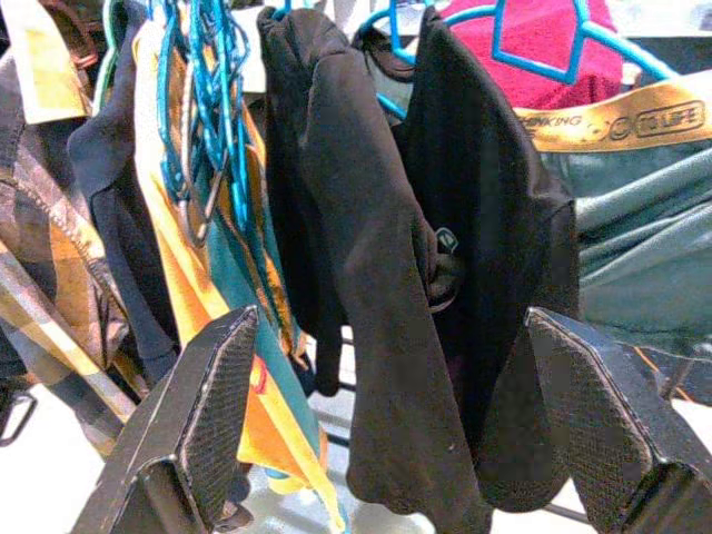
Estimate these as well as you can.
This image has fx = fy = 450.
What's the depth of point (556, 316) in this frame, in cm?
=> 10.4 centimetres
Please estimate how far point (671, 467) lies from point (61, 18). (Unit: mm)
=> 520 millimetres
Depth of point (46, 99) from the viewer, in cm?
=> 36.5 centimetres
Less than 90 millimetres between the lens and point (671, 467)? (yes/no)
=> yes
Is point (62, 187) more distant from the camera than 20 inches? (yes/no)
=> no
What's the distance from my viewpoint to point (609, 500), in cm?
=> 7.8 centimetres
